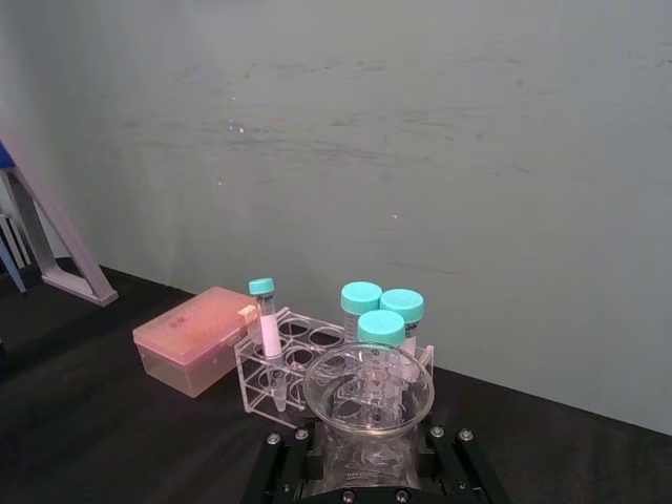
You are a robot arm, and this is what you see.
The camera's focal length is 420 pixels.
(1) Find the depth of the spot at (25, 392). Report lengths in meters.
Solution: 0.429
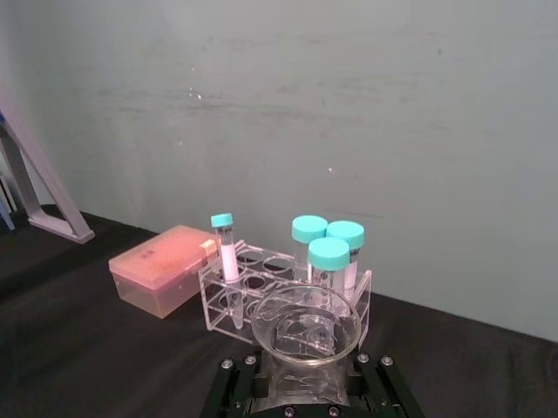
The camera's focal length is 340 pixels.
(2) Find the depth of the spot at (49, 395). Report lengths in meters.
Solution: 0.304
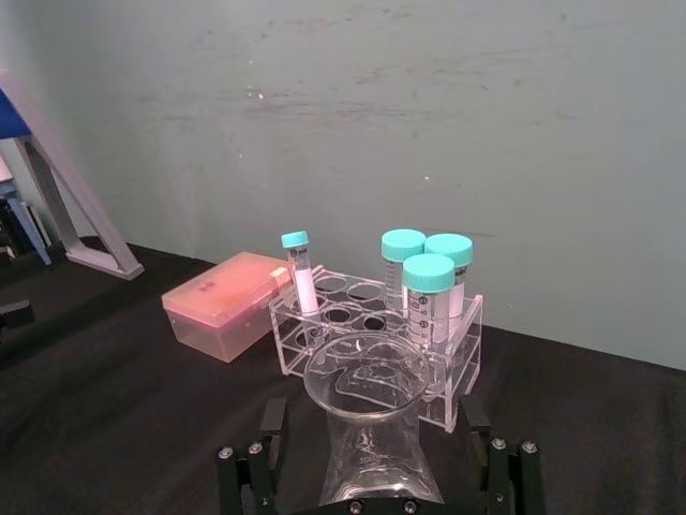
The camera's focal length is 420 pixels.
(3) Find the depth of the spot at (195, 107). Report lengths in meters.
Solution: 0.881
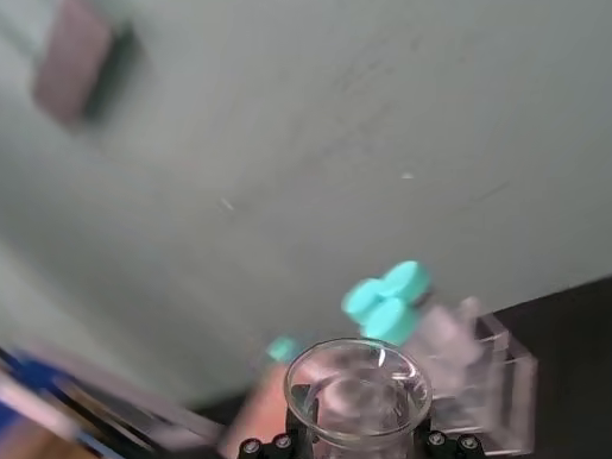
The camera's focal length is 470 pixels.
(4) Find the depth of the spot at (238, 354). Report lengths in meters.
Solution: 1.240
